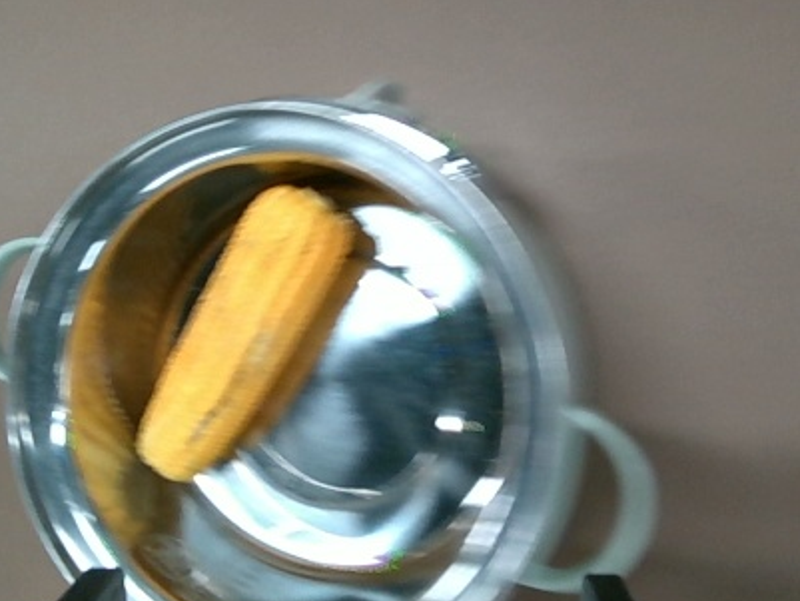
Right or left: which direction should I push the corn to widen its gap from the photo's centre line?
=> Left.
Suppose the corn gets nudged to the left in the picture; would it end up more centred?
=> No.
